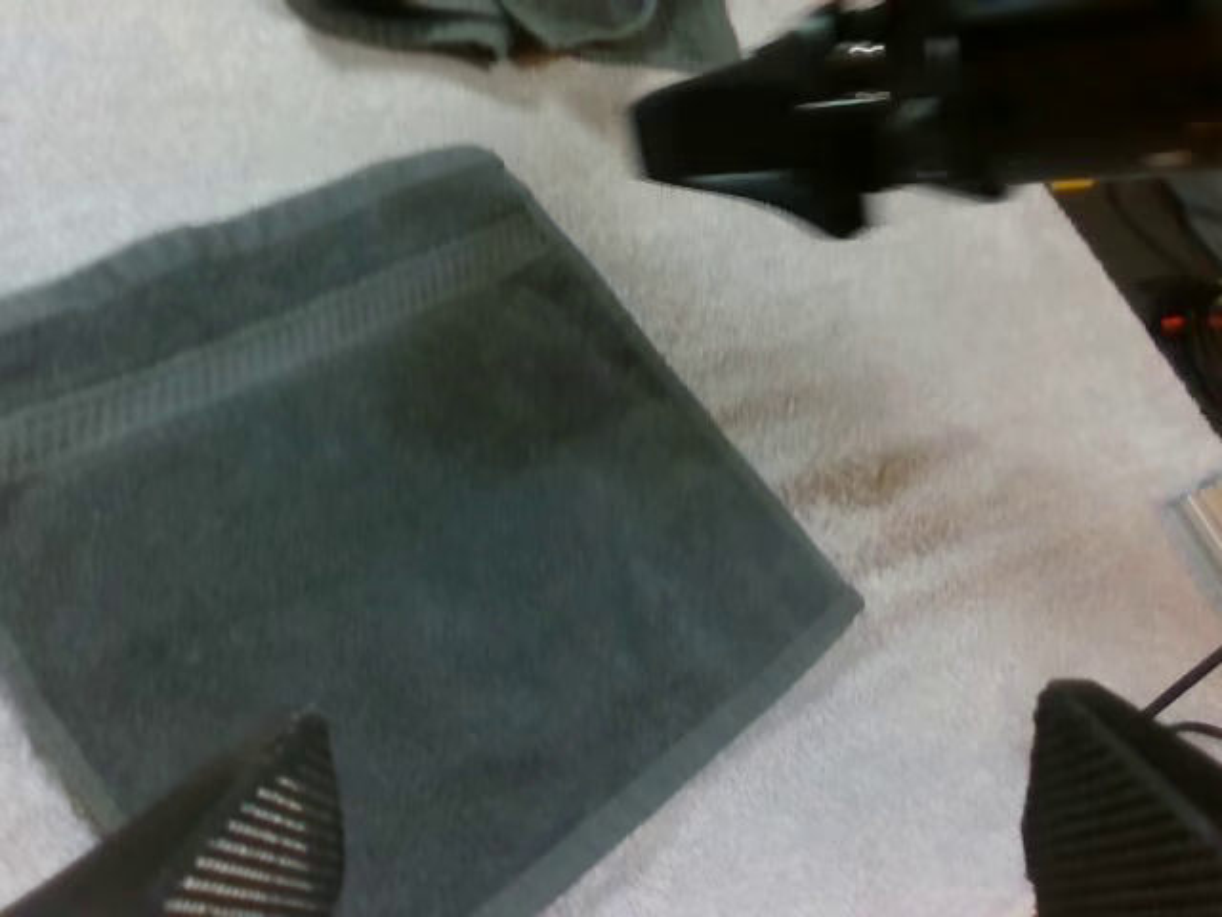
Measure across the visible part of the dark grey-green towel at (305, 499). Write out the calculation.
Real size ≈ 29.1 cm
Edges: (111, 259), (597, 858)
Apparent size = √((597 − 111)² + (858 − 259)²) = 771 px
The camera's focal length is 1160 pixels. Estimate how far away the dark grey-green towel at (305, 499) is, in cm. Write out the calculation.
Depth = focal length × real size ÷ apparent size = 1160 × 29.1 ÷ 771 = 43.8 cm
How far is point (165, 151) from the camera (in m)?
0.48
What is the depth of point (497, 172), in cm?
55.4
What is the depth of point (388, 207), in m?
0.52
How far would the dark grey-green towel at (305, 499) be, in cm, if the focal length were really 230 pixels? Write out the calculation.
Depth = focal length × real size ÷ apparent size = 230 × 29.1 ÷ 771 = 8.7 cm
